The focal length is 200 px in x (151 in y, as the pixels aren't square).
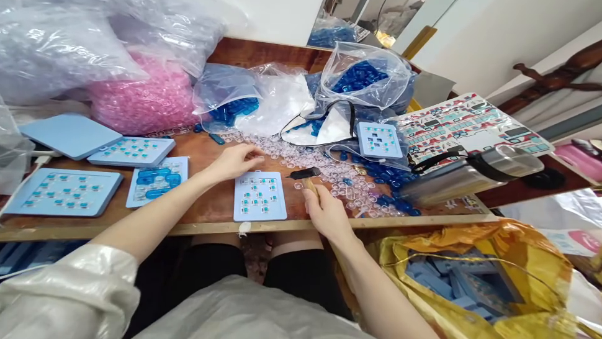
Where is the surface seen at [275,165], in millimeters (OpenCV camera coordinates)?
(-63, -12, 482)

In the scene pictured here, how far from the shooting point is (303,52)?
62.9 centimetres

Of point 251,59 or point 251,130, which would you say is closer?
point 251,130

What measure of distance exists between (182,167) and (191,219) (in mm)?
136

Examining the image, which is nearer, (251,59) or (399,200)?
(399,200)

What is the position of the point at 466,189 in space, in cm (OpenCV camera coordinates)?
(30.4, 4.3, 42.7)

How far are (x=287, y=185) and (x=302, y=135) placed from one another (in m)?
0.205

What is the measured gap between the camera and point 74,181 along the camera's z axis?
0.310 metres

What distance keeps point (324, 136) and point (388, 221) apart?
0.293 metres

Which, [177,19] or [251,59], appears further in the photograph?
[251,59]

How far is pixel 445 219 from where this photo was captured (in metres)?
0.522

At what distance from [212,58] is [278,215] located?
27.10 inches

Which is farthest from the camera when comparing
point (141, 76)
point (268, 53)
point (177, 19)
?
point (268, 53)

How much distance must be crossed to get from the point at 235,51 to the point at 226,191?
0.616m

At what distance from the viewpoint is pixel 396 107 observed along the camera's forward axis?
23.65 inches

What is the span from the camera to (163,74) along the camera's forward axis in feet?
1.139

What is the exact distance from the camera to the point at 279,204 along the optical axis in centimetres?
40.2

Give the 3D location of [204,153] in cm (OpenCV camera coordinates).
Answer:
(-23.7, -5.0, 45.3)

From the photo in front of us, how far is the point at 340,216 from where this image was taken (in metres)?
0.341

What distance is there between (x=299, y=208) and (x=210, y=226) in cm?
17.5

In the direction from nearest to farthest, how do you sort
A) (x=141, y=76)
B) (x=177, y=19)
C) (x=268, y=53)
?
(x=141, y=76) < (x=177, y=19) < (x=268, y=53)

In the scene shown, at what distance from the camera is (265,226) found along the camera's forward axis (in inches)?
15.01

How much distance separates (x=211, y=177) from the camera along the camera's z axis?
0.315 metres
